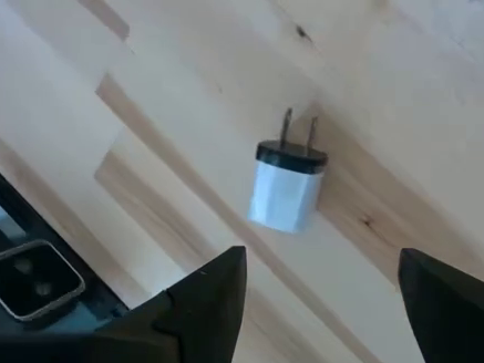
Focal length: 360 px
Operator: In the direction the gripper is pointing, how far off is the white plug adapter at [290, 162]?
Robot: 4.9 cm from the fingertips.
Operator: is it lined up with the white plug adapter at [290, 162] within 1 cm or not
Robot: No
